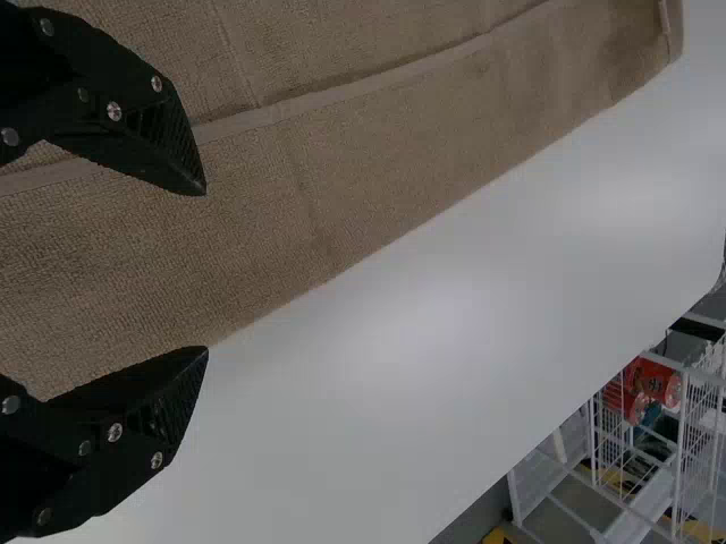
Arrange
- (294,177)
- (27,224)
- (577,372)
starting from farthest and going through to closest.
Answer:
(577,372)
(294,177)
(27,224)

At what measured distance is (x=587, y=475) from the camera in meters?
2.142

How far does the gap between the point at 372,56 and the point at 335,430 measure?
27.3cm

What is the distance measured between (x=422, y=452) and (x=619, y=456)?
6.116ft

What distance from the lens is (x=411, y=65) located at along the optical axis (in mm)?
307

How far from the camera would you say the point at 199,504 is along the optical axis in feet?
0.970

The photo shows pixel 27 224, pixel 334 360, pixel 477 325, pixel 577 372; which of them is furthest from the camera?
pixel 577 372

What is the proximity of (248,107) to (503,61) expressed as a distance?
0.701 ft

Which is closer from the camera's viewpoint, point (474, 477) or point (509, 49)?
point (509, 49)

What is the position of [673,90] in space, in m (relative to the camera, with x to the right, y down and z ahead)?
(0.355, -0.210, 0.515)

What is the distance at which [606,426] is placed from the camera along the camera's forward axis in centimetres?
166.3

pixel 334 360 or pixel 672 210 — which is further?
pixel 672 210

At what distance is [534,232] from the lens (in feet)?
1.421

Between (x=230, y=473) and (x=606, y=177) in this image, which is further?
(x=606, y=177)

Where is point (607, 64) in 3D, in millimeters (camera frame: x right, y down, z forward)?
(232, -200, 429)

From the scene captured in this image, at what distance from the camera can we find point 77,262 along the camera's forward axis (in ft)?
0.737

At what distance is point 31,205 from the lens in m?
0.209

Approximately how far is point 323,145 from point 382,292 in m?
0.121

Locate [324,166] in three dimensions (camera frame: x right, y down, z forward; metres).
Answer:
(-0.028, -0.067, 0.288)

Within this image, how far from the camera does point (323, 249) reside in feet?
0.986

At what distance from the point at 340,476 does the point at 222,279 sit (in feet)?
0.649

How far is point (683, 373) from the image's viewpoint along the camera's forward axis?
1185 mm

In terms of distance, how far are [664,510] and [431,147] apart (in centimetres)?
210.8
